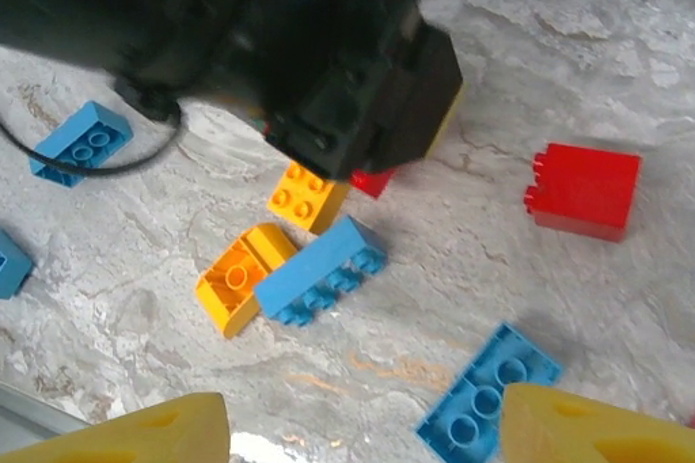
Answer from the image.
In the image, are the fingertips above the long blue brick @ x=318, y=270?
No.
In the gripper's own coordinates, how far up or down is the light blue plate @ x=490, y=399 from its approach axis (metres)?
Move 0.098 m down.
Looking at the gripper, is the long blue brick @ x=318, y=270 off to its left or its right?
Left!
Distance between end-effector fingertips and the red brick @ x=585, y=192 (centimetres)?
The gap is 16.6 cm.
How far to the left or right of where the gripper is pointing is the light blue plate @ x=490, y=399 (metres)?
Best guess: 0.057 m to the right.
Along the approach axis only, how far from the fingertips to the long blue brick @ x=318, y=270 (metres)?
The long blue brick @ x=318, y=270: 0.154 m.
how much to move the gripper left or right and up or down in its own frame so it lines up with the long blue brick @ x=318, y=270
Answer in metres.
You'd move 0.020 m to the left and 0.065 m down.
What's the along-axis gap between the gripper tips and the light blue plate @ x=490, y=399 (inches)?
Roughly 4.0 in ahead of the tips.
